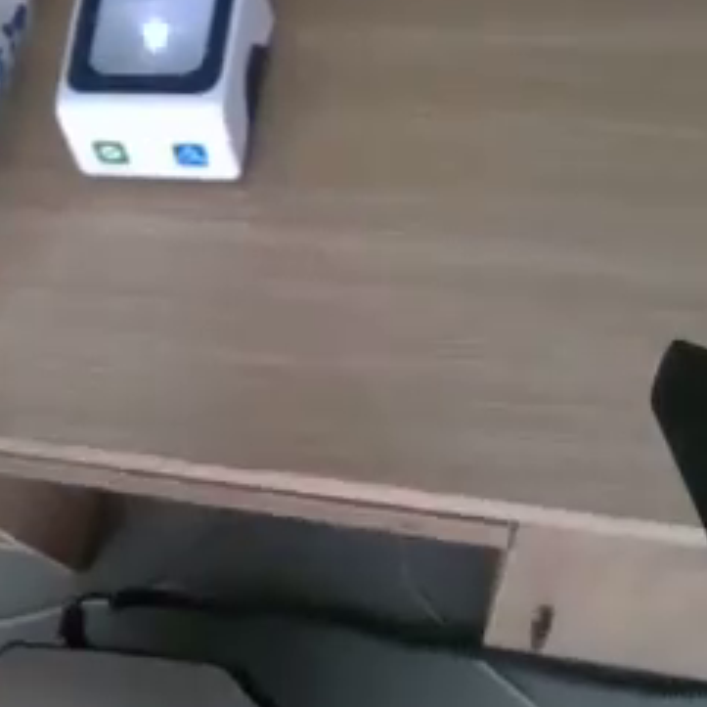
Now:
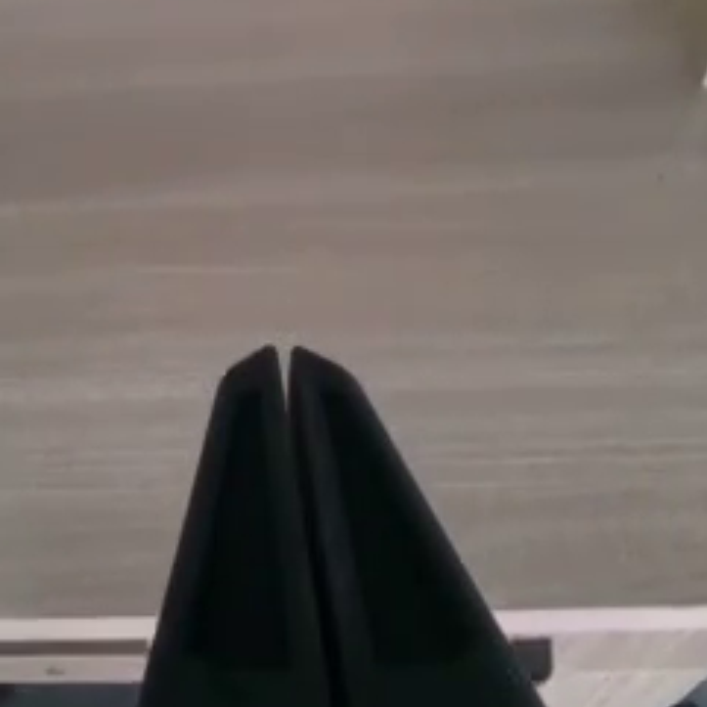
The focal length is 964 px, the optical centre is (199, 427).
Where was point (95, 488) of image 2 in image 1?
[508, 363]
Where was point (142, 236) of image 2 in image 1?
[569, 80]
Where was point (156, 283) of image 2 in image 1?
[585, 138]
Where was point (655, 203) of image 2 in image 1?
out of view
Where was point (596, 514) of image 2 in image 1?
out of view
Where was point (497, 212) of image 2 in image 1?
out of view
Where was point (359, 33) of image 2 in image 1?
out of view
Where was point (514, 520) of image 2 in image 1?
out of view
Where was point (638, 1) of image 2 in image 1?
out of view
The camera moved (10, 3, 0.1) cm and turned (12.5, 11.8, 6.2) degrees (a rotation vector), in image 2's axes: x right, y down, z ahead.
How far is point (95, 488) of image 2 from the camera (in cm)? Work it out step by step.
Match in image 1: (508, 363)
Lens distortion: small
With the camera's turn undone = (508, 363) rotated by (-12.5, -11.8, -6.2) degrees = (304, 552)
Shift in x = 304 - 95 = 209 px
Pixels from centre = 304 - 199 = 105 px
Depth = (focal length * move right - pixels from centre * move ahead) / shift = (964 * 10 - 105 * 0.1) / 209 = (9640 - 10.5) / 209 = 9629.5 / 209 = 46.1 cm
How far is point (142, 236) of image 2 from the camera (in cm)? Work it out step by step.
Match in image 1: (569, 80)
Lens distortion: small
With the camera's turn undone = (569, 80) rotated by (-12.5, -11.8, -6.2) degrees = (317, 292)
Shift in x = 317 - 142 = 175 px
Pixels from centre = 317 - 199 = 118 px
Depth = (focal length * move right - pixels from centre * move ahead) / shift = (964 * 10 - 118 * 0.1) / 175 = (9640 - 11.8) / 175 = 9628.2 / 175 = 55.0 cm
